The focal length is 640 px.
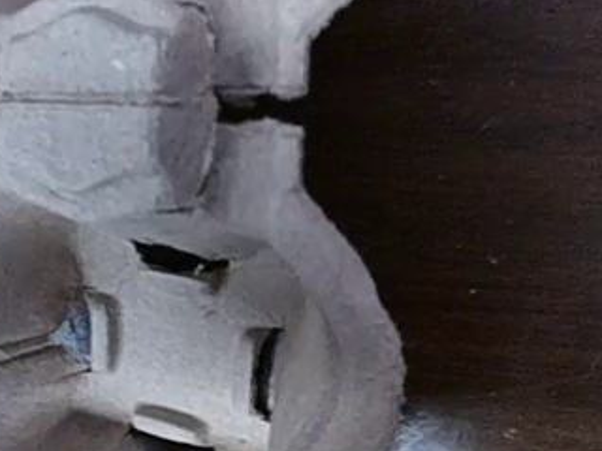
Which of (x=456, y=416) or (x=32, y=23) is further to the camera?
(x=456, y=416)

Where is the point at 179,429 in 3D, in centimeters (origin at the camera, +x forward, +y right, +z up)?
(14.2, -2.7, -4.8)

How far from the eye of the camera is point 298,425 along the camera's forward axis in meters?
0.092

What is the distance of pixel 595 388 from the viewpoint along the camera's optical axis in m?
0.118

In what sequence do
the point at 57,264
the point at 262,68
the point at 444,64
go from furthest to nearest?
the point at 57,264, the point at 444,64, the point at 262,68

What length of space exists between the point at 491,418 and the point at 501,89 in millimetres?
66

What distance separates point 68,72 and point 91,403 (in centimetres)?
9.3

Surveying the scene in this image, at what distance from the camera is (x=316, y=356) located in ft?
0.301

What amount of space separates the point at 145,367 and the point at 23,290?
3.4cm

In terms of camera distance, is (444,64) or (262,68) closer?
(262,68)

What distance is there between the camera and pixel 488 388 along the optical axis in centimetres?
12.4

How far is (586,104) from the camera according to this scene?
0.110 m

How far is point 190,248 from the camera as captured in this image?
0.132 m

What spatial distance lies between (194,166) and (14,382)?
7.7 centimetres

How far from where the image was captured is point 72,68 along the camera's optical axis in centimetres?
8.8

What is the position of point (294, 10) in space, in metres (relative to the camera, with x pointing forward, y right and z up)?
(0.080, -0.001, 0.028)

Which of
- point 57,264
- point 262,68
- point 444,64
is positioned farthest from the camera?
point 57,264

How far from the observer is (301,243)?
0.273ft

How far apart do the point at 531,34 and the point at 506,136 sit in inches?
0.77

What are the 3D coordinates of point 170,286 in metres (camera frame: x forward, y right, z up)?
(0.137, -0.028, -0.013)

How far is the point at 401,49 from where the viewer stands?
118 millimetres

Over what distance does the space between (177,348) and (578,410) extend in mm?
87
